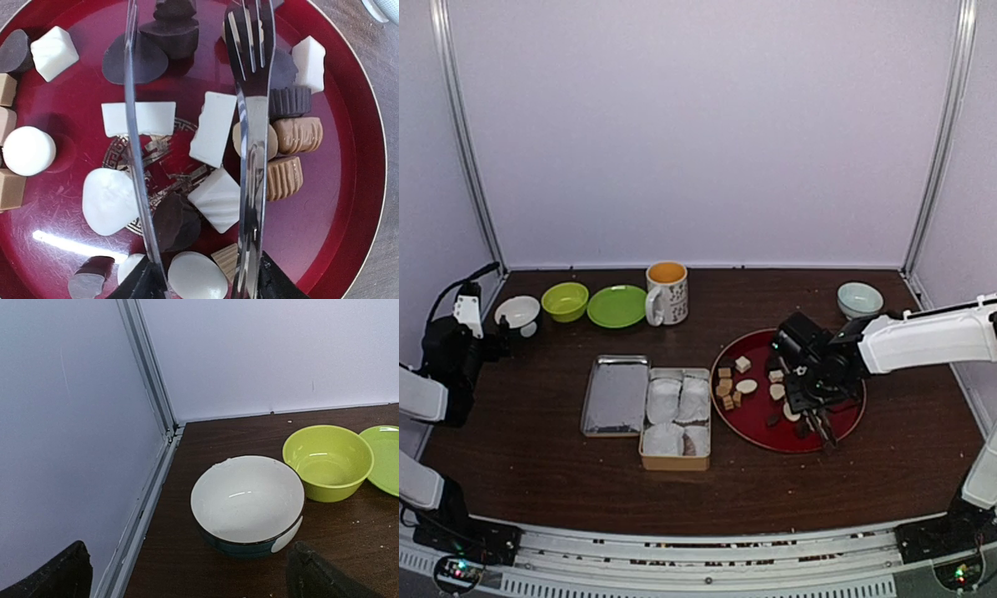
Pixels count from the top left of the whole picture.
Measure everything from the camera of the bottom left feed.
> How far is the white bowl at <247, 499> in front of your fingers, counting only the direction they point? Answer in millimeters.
146 millimetres
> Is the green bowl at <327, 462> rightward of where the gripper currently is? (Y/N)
Y
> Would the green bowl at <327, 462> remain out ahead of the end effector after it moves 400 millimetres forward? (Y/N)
N
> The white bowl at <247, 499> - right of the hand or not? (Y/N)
Y
